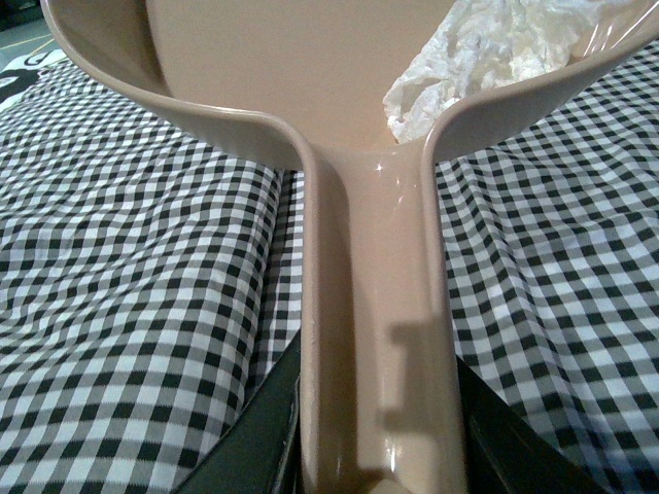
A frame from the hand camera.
Is point x=638, y=231 less than 200 millimeters from the camera? Reply YES or NO.
NO
Which object, the beige dustpan near x=376, y=310 or the checked bedsheet near x=125, y=289, has more distance to the camera?
checked bedsheet
between point x=543, y=326 and point x=114, y=39 which is further from camera
point x=543, y=326
what is distance of the trash near x=484, y=53 to the camera
In mm, please. Digits only.
146
